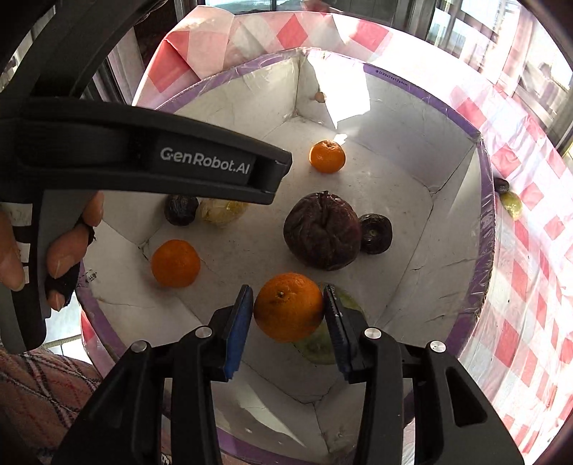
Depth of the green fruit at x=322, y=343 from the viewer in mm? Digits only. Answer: 144
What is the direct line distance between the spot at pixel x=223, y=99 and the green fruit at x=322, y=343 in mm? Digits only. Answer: 242
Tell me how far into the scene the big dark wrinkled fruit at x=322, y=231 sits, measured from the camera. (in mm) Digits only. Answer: 162
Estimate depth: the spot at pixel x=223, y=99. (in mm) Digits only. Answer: 190
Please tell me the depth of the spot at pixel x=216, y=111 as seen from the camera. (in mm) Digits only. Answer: 194
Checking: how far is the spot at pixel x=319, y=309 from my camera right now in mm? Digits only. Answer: 100
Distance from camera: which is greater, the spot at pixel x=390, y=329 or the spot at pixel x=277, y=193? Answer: spot at pixel x=277, y=193
